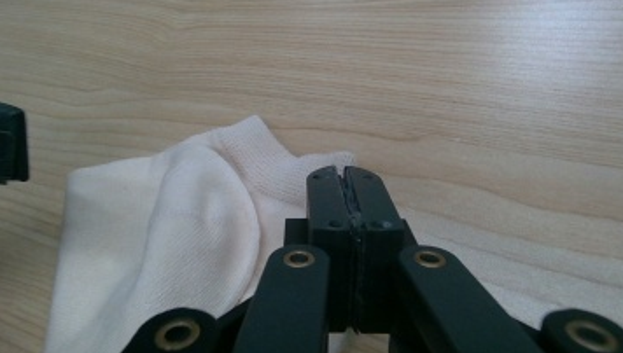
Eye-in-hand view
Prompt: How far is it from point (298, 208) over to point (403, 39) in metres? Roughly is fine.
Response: approx. 0.10 meters

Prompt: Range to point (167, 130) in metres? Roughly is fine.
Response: approx. 0.17 meters

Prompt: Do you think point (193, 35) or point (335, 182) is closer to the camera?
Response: point (335, 182)

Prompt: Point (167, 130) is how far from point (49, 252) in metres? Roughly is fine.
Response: approx. 0.07 meters

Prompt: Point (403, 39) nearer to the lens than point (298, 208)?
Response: no

